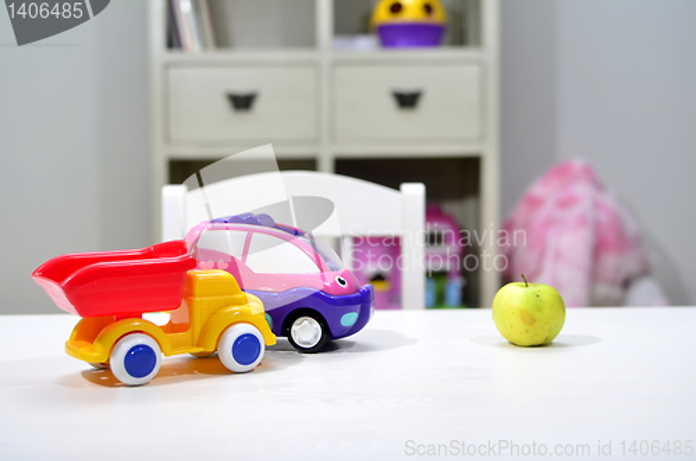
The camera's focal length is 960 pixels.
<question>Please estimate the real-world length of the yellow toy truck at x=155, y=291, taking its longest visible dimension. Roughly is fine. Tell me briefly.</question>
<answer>8 inches end to end.</answer>
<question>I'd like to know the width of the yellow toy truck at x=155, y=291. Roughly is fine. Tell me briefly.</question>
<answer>That'd be about 5 inches.</answer>
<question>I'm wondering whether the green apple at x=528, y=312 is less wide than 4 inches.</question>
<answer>Yes</answer>
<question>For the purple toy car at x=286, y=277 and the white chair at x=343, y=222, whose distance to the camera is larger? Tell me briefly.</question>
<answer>My answer is the white chair.</answer>
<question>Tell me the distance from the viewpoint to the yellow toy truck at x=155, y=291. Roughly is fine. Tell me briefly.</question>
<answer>Maybe 33 inches.</answer>
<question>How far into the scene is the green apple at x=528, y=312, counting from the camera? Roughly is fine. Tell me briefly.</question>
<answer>38 inches.</answer>
